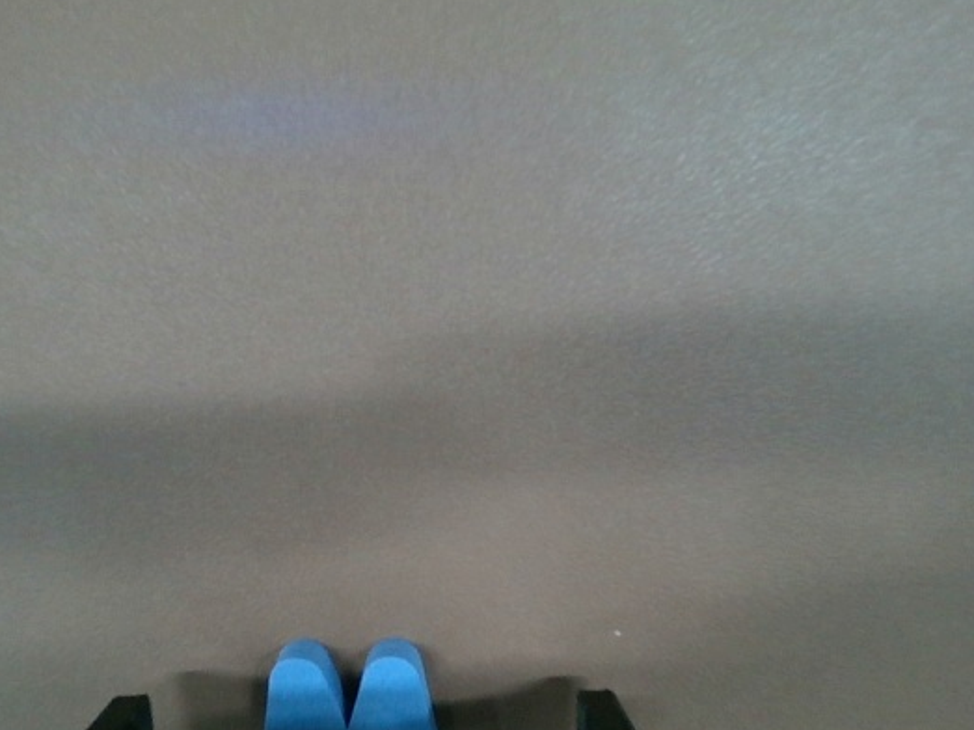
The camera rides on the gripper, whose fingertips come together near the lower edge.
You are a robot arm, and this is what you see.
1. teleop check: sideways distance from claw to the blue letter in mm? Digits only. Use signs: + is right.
-11
